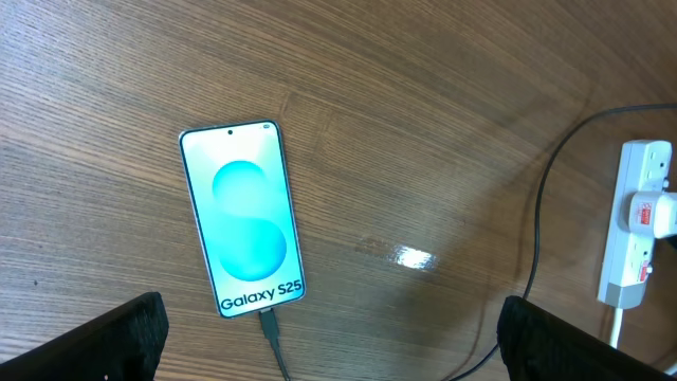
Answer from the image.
Am I, at my fingertips, closer than 300 millimetres to the phone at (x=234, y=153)?
Yep.
